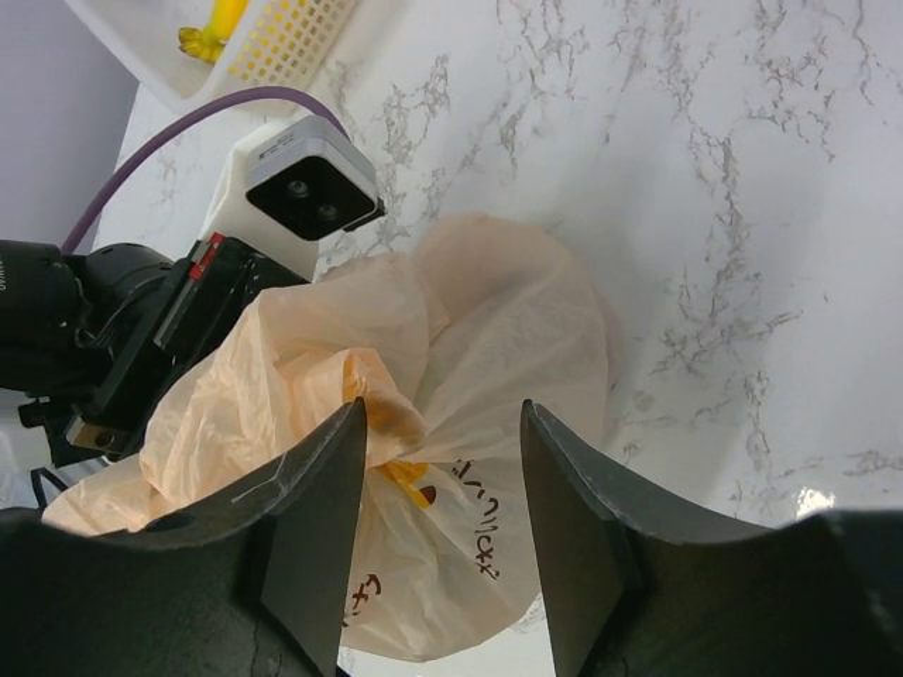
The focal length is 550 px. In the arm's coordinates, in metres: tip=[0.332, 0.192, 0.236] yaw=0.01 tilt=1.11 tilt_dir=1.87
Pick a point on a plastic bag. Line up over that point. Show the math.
Plastic bag: pixel (522, 325)
Going straight down, the gripper lands at: (625, 422)
Error right in the picture ≈ -0.016 m
Error up in the picture ≈ 0.042 m
Picture right, in the arm's axes = (cos(yaw), sin(yaw)) = (cos(0.01), sin(0.01)) = (1.000, 0.010)
Picture up, in the arm's axes = (-sin(yaw), cos(yaw)) = (-0.010, 1.000)
Move = error right × picture right + error up × picture up = -0.016 × (1.000, 0.010) + 0.042 × (-0.010, 1.000) = (-0.016, 0.042) m
New position = tip + move = (0.332, 0.192) + (-0.016, 0.042) = (0.316, 0.234) m
Distance to move = √((-0.016)² + 0.042²) = 0.045 m
Already lined up (within 0.02 m)? 0.045 ≥ 0.02, so no
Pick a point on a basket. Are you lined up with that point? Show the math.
Basket: pixel (280, 43)
Going straight down, the gripper lands at: (625, 422)
Error right in the picture ≈ -0.237 m
Error up in the picture ≈ 0.307 m
Picture right, in the arm's axes = (cos(yaw), sin(yaw)) = (cos(0.01), sin(0.01)) = (1.000, 0.010)
Picture up, in the arm's axes = (-sin(yaw), cos(yaw)) = (-0.010, 1.000)
Move = error right × picture right + error up × picture up = -0.237 × (1.000, 0.010) + 0.307 × (-0.010, 1.000) = (-0.240, 0.305) m
New position = tip + move = (0.332, 0.192) + (-0.240, 0.305) = (0.092, 0.497) m
Distance to move = √((-0.240)² + 0.305²) = 0.388 m
Lined up (within 0.02 m)? 0.388 ≥ 0.02, so no
